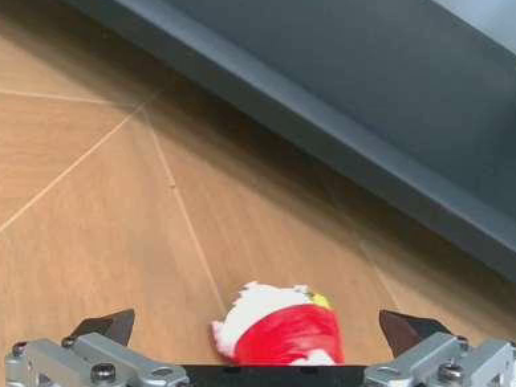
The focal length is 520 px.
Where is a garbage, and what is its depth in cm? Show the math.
Pixel: (276, 326)
Edges: (212, 324), (338, 324)
Span in the image = 338 - 212 = 126 px
Actual span ≈ 6.3 cm
Distance = focal length * actual span / span in the image = 520 * 6.3 / 126 = 26.0 cm
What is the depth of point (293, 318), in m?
0.24
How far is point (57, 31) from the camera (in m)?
0.39
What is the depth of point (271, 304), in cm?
25.0
